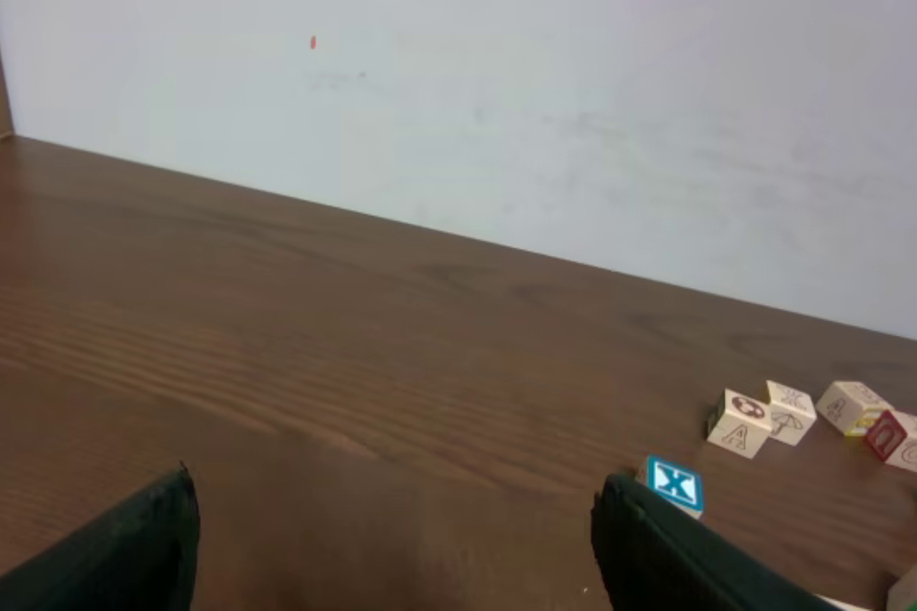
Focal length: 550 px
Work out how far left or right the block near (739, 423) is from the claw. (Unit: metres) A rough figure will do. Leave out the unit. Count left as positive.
-0.23

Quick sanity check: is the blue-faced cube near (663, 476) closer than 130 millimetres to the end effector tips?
no

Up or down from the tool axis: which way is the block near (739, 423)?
down

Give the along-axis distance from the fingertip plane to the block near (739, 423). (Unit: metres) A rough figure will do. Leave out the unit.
0.23

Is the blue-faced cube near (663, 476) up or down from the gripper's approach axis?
down

